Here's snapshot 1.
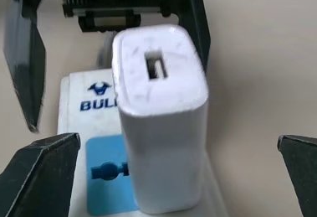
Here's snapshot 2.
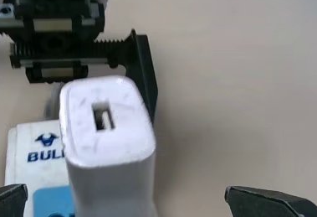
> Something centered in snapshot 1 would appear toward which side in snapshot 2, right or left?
left
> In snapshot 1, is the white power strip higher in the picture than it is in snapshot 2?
yes
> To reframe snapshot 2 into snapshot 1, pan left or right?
left
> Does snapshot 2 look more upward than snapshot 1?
yes
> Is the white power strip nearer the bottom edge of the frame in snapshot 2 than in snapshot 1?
yes
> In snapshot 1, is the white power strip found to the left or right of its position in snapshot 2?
right
